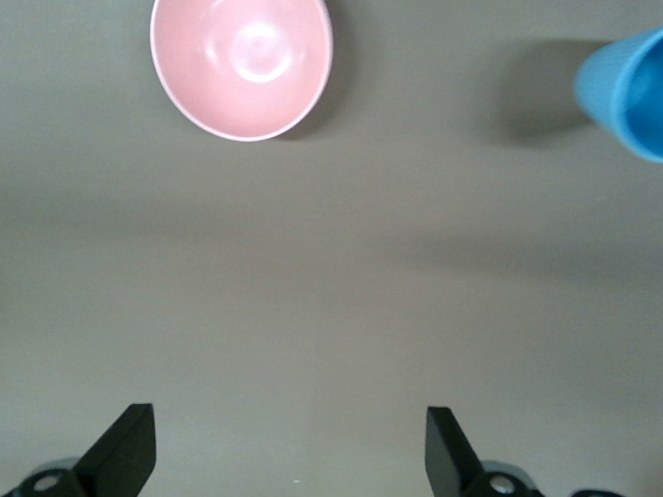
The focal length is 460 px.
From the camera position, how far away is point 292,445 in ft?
1.84

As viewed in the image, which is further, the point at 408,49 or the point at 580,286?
the point at 580,286

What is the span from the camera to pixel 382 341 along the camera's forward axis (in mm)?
486

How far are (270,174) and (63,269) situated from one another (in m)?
0.26

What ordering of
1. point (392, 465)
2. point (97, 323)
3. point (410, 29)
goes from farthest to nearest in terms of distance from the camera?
point (392, 465) > point (97, 323) > point (410, 29)

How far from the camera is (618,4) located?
0.34m

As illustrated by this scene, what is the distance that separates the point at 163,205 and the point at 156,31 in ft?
0.54

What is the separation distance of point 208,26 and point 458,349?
381 mm

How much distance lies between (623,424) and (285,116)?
474 millimetres

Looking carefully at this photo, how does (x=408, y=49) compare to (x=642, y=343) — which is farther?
(x=642, y=343)

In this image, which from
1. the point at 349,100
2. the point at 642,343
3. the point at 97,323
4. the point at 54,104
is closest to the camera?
the point at 349,100

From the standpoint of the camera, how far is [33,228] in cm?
48.0

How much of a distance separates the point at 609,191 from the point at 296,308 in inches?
12.23

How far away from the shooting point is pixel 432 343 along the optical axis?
47.9 cm

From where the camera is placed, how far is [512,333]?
1.524ft

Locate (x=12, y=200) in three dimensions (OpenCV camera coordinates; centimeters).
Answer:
(-33.0, -4.9, 47.0)

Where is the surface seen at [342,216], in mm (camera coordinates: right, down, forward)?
(11, -30, 436)

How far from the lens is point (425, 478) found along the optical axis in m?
0.56

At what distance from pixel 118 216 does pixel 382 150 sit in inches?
10.68

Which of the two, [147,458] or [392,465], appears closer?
[147,458]

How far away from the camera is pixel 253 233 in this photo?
453 mm

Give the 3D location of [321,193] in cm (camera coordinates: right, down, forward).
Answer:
(-0.9, -5.1, 43.0)

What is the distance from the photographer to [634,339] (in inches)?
17.81
